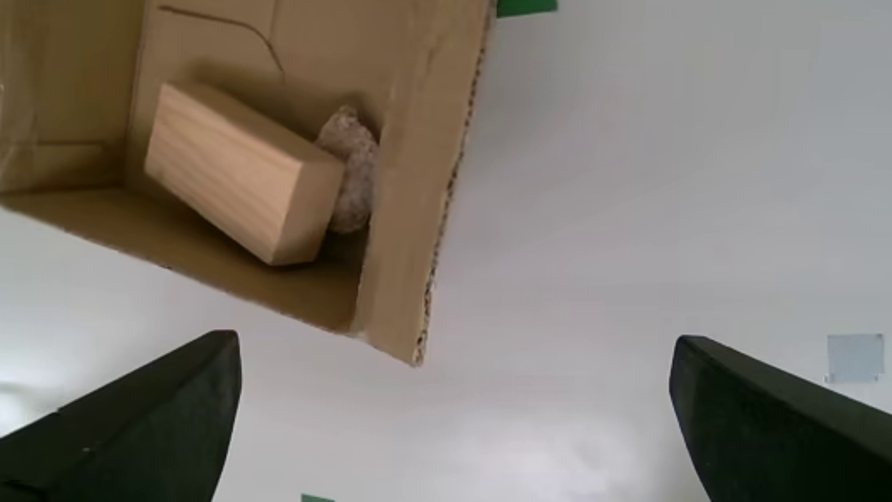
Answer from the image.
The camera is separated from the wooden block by 14 inches.
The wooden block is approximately 3 inches in width.
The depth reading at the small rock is 14 inches.
